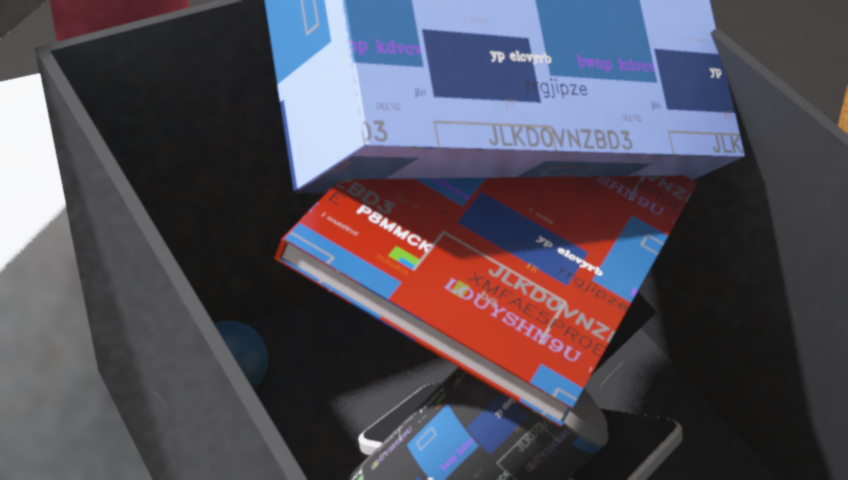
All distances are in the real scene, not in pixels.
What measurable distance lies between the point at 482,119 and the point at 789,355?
0.225 m

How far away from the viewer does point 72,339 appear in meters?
0.865

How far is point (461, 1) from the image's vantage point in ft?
2.079

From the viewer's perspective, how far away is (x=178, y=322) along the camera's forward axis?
0.591 metres

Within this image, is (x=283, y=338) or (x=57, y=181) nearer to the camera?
(x=283, y=338)

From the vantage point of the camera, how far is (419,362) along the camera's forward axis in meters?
0.848

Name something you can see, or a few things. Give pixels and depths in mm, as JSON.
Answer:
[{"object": "book", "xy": [494, 267], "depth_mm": 617}]

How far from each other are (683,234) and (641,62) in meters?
0.142

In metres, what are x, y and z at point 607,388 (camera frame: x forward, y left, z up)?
(0.834, -0.104, -0.084)

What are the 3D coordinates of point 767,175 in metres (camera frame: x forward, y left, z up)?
(0.709, -0.165, 0.031)

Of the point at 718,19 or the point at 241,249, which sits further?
the point at 718,19

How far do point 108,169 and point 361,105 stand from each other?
0.120 meters

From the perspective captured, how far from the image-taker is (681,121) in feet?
2.254

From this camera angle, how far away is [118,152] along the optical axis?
75.4 cm

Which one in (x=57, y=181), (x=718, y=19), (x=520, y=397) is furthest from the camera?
(x=718, y=19)

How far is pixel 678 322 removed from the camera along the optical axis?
0.829 m

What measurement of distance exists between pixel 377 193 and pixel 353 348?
9.62 inches

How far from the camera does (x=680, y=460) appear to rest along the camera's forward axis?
79.4 cm
